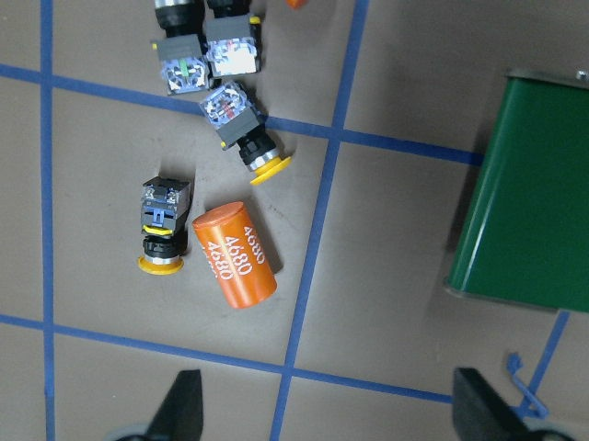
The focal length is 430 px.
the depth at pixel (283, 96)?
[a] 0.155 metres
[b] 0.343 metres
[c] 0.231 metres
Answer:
[b] 0.343 metres
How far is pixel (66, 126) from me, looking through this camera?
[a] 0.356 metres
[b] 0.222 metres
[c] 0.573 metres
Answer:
[a] 0.356 metres
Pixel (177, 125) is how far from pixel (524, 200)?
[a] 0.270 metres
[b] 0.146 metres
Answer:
[a] 0.270 metres
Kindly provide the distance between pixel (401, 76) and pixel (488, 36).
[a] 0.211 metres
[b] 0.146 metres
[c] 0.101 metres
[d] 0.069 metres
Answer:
[d] 0.069 metres
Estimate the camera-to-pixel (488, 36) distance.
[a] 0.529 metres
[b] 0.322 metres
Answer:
[b] 0.322 metres
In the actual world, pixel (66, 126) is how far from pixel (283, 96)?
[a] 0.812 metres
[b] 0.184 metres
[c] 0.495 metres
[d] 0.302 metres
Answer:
[b] 0.184 metres
